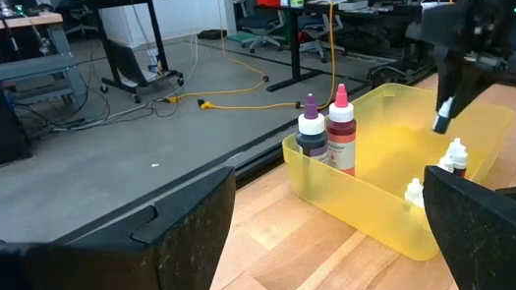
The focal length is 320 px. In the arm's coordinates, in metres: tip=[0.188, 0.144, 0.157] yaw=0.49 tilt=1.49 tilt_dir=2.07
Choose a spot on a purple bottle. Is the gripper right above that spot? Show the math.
Purple bottle: at (313, 134)
Where the gripper would land: below the image
Offset right in the image ≈ 0.000 m
Offset up in the image ≈ 0.210 m
Image right, in the arm's axes = (cos(yaw), sin(yaw)) = (cos(0.49), sin(0.49)) = (0.882, 0.471)
Image up, in the arm's axes = (-sin(yaw), cos(yaw)) = (-0.471, 0.882)
Move = offset right × image right + offset up × image up = 0.000 × (0.882, 0.471) + 0.210 × (-0.471, 0.882) = (-0.099, 0.185) m
New position = tip + move = (0.188, 0.144) + (-0.099, 0.185) = (0.089, 0.329) m
Distance to move = √((-0.099)² + 0.185²) = 0.210 m
Lined up (within 0.02 m)? 0.210 ≥ 0.02, so no
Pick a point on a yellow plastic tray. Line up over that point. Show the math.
Yellow plastic tray: at (400, 146)
Where the gripper would land: below the image
Offset right in the image ≈ 0.131 m
Offset up in the image ≈ 0.319 m
Image right, in the arm's axes = (cos(yaw), sin(yaw)) = (cos(0.49), sin(0.49)) = (0.882, 0.471)
Image up, in the arm's axes = (-sin(yaw), cos(yaw)) = (-0.471, 0.882)
Move = offset right × image right + offset up × image up = 0.131 × (0.882, 0.471) + 0.319 × (-0.471, 0.882) = (-0.035, 0.343) m
New position = tip + move = (0.188, 0.144) + (-0.035, 0.343) = (0.153, 0.487) m
Distance to move = √((-0.035)² + 0.343²) = 0.345 m
Lined up before the move (within 0.02 m)? 0.345 ≥ 0.02, so no
